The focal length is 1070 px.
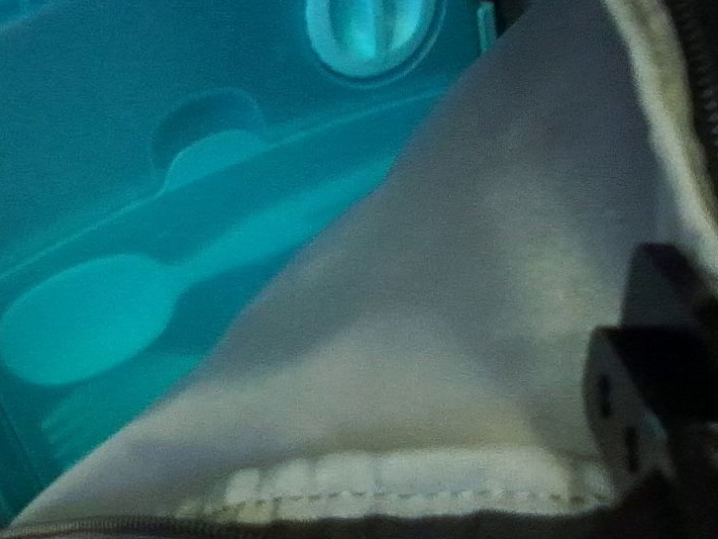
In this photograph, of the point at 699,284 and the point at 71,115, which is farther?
the point at 71,115

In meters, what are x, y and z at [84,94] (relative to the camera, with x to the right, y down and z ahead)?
(-0.073, -0.047, 0.280)

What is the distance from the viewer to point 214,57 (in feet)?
0.961

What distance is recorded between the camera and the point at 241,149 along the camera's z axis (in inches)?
12.11

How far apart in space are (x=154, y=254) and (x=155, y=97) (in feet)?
0.152

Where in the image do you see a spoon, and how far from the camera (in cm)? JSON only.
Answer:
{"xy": [84, 317], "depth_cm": 30.3}

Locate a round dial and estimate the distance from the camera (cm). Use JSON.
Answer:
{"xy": [372, 1], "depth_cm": 30.9}

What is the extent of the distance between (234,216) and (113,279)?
0.132 feet

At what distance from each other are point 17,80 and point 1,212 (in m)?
0.036

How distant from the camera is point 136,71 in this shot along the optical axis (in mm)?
284

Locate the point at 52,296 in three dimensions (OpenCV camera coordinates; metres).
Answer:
(-0.088, 0.008, 0.297)

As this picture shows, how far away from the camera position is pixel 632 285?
0.158 meters

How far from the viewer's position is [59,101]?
27.8 cm

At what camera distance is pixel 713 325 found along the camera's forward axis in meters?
0.132

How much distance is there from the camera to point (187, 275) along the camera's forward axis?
0.314 m

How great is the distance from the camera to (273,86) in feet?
0.998

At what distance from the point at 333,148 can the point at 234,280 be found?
5.0 centimetres
